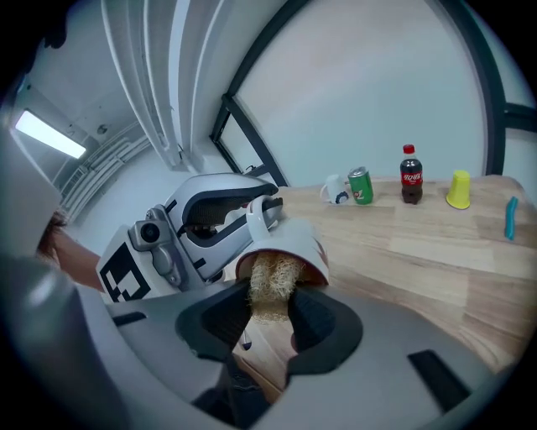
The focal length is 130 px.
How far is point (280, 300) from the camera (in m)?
0.091
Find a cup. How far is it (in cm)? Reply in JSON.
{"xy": [334, 186], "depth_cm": 42.0}
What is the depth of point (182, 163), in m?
2.047
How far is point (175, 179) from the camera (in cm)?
203.0
